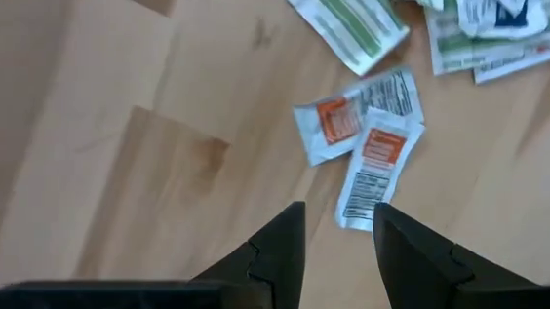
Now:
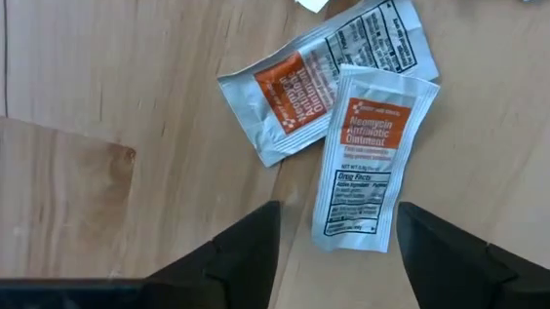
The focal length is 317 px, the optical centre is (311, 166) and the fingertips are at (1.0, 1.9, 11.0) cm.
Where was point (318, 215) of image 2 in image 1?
[341, 202]
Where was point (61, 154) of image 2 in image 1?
[183, 141]
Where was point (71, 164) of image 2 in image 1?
[188, 148]
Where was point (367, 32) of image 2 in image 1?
[384, 89]
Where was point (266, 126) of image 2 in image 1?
[316, 139]
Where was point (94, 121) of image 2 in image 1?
[207, 123]
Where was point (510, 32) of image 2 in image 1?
[468, 99]
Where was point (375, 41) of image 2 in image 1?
[389, 95]
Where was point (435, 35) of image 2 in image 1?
[424, 96]
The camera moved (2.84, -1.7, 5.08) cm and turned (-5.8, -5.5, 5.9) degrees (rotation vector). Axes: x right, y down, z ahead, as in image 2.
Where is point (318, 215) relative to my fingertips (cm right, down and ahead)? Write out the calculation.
Match in image 1: (341, 202)
Lens distortion: small
With the camera's turn undone = (341, 202) rotated by (5.8, 5.5, -5.9) degrees = (374, 165)
Parallax in x = 374 - 318 = 56 px
Pixels from centre = 374 - 311 = 63 px
Depth = (focal length * move right - pixels from centre * move ahead) / parallax = (317 * 2.84 - 63 * 5.08) / 56 = (900.28 - 320.04) / 56 = 580.24 / 56 = 10.4 cm
Right of the camera = (x - centre x) * depth / focal length = (318 - 311) * 10.4 / 317 = 0.2 cm
Down from the camera = (y - centre y) * depth / focal length = (215 - 166) * 10.4 / 317 = 1.6 cm
Offset = (right, down, depth) - fingertips = (0.2, 1.6, 10.4) - (1.0, 1.9, 11.0) = (-0.8, -0.3, -0.6) cm
Is that point where the fingertips would close? yes
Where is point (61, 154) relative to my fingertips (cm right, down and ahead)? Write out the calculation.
Match in image 1: (183, 141)
Lens distortion: small
With the camera's turn undone = (183, 141) rotated by (5.8, 5.5, -5.9) degrees = (213, 121)
Parallax in x = 213 - 61 = 152 px
Pixels from centre = 213 - 311 = -98 px
Depth = (focal length * move right - pixels from centre * move ahead) / parallax = (317 * 2.84 - (-98) * 5.08) / 152 = (900.28 - (-497.84)) / 152 = 1398.12 / 152 = 9.2 cm
Right of the camera = (x - centre x) * depth / focal length = (61 - 311) * 9.2 / 317 = -7.3 cm
Down from the camera = (y - centre y) * depth / focal length = (154 - 166) * 9.2 / 317 = -0.3 cm
Offset = (right, down, depth) - fingertips = (-7.3, -0.3, 9.2) - (1.0, 1.9, 11.0) = (-8.3, -2.2, -1.8) cm
Is that point where the fingertips would close? no
